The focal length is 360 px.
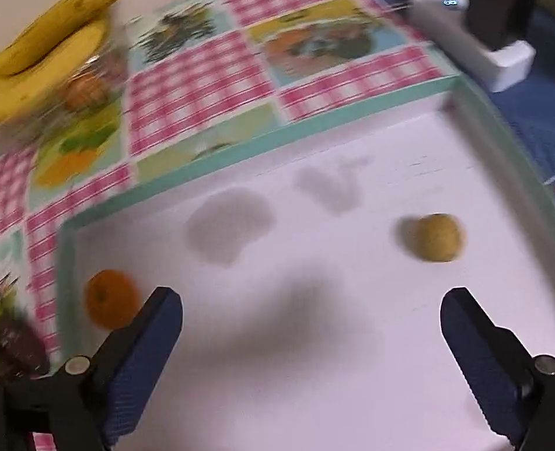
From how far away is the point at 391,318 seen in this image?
0.178 m

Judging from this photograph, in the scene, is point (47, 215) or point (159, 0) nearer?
point (47, 215)

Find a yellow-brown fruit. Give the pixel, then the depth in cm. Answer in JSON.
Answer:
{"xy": [436, 238], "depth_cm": 17.0}

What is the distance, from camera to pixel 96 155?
0.272 metres

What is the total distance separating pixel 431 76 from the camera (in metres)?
0.233

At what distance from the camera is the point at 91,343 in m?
0.204

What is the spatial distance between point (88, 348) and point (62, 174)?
159mm

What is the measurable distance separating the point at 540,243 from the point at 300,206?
0.490ft

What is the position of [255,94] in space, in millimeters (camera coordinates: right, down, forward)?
(-17, -98, 256)

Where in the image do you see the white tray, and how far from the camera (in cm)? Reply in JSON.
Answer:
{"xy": [252, 150], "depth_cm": 21.5}

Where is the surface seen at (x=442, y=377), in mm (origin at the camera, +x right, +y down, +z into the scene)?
(83, 81, 160)

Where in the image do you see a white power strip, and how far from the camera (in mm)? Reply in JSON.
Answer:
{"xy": [470, 42], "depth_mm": 220}

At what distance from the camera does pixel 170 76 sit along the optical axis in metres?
0.300

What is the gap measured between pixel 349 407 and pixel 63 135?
1.098ft

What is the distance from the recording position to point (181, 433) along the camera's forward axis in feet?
0.577

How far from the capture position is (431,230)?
0.565 ft

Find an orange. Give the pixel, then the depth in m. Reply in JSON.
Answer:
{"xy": [111, 299], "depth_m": 0.188}

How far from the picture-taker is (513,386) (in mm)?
61

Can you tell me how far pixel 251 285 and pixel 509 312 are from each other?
14.7 centimetres

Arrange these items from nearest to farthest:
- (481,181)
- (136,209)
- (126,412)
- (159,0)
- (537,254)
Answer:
(126,412)
(537,254)
(481,181)
(136,209)
(159,0)

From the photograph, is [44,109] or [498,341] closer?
[498,341]
